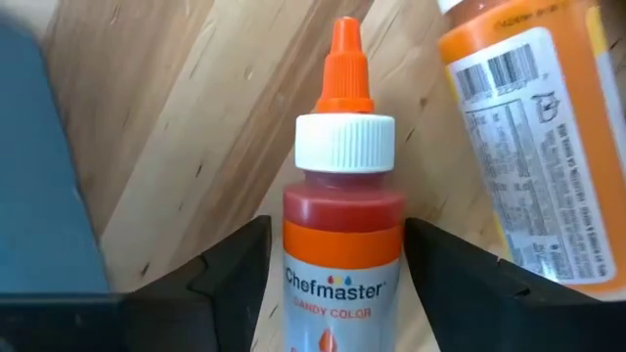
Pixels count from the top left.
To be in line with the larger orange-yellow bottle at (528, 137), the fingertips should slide 1.6 in to the right.
